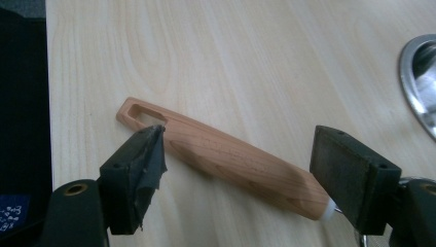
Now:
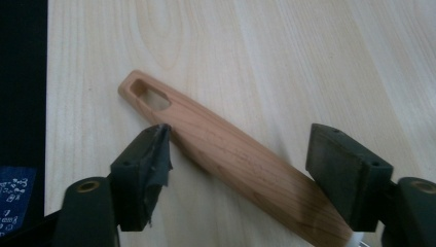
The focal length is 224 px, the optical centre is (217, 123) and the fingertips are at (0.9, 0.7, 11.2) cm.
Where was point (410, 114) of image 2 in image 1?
[362, 120]
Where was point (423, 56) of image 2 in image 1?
[366, 73]
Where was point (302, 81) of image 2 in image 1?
[275, 98]
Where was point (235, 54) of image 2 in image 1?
[217, 77]
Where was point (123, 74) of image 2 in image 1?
[121, 100]
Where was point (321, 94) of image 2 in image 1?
[291, 107]
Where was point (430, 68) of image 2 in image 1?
[372, 82]
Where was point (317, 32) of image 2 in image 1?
[283, 57]
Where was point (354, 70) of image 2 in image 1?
[315, 86]
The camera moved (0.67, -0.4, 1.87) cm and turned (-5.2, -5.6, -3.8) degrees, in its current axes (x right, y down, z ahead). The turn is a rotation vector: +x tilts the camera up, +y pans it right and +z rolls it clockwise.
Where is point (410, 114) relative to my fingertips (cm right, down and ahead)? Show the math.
Same point in image 1: (362, 120)
Lens distortion: small
Without the rotation = (362, 120) rotated by (5.2, 5.6, 3.8) degrees = (396, 110)
Parallax in x = 396 - 410 = -14 px
Pixels from centre = 396 - 217 = 179 px
Depth = (focal length * move right - pixels from centre * move ahead) / parallax = (224 * 0.67 - 179 * 1.87) / (-14) = (150.08 - 334.73) / (-14) = -184.65 / (-14) = 13.2 cm
Right of the camera = (x - centre x) * depth / focal length = (410 - 217) * 13.2 / 224 = 11.4 cm
Down from the camera = (y - centre y) * depth / focal length = (114 - 123) * 13.2 / 224 = -0.5 cm
From the fingertips = (right, down, depth) - fingertips = (11.4, -0.5, 13.2) - (0.9, 0.7, 11.2) = (10.5, -1.2, 2.0) cm
Would closing now pinch that exact spot? no
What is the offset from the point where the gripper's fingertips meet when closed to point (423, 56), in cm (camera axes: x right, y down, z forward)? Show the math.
Same point in image 1: (366, 73)
Lens distortion: small
Without the rotation = (366, 73) rotated by (5.2, 5.6, 3.8) degrees = (408, 58)
Parallax in x = 408 - 423 = -15 px
Pixels from centre = 408 - 217 = 191 px
Depth = (focal length * move right - pixels from centre * move ahead) / parallax = (224 * 0.67 - 191 * 1.87) / (-15) = (150.08 - 357.17) / (-15) = -207.09 / (-15) = 13.8 cm
Right of the camera = (x - centre x) * depth / focal length = (423 - 217) * 13.8 / 224 = 12.7 cm
Down from the camera = (y - centre y) * depth / focal length = (56 - 123) * 13.8 / 224 = -4.1 cm
From the fingertips = (right, down, depth) - fingertips = (12.7, -4.1, 13.8) - (0.9, 0.7, 11.2) = (11.8, -4.8, 2.6) cm
Would closing now pinch that exact spot? no
